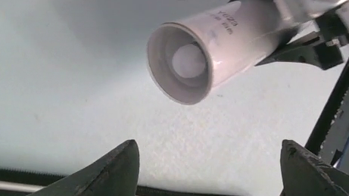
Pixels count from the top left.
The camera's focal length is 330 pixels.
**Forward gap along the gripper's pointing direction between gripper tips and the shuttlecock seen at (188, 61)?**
10.3 cm

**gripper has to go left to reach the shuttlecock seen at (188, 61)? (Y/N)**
Y

